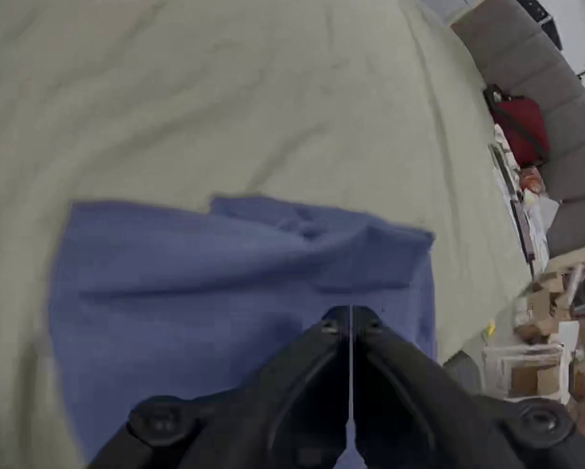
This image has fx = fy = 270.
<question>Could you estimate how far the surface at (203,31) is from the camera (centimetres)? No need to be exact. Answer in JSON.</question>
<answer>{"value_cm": 17}</answer>
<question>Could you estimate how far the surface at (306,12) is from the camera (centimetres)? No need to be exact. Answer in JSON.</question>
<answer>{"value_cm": 24}</answer>
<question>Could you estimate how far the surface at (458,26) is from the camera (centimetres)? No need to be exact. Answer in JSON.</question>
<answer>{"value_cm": 79}</answer>
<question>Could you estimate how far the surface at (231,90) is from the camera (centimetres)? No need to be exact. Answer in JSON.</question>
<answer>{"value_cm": 17}</answer>
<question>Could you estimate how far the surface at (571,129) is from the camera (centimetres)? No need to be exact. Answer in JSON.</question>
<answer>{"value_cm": 48}</answer>
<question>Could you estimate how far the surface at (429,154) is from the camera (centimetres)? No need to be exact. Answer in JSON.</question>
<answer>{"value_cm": 29}</answer>
